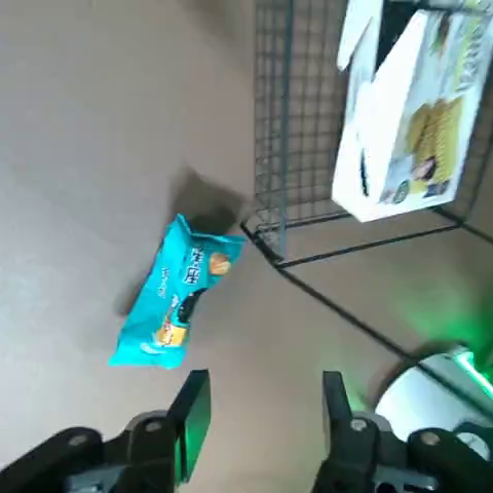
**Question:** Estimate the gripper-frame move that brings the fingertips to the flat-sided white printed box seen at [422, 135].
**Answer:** 9.7 cm to the right, then 11.7 cm up, then 12.4 cm forward.

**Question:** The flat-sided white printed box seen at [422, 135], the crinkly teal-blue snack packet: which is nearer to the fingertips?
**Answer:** The crinkly teal-blue snack packet.

